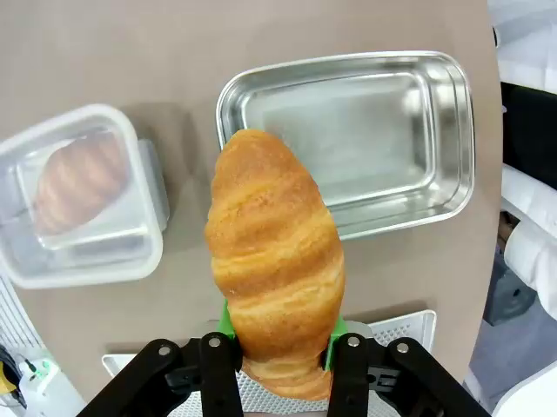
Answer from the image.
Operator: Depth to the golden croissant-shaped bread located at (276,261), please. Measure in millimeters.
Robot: 101 mm.
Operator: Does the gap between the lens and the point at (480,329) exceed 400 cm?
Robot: No.
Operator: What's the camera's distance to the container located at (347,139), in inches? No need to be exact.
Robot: 10 in.
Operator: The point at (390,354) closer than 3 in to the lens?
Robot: No.
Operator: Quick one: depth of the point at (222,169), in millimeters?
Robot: 108 mm.
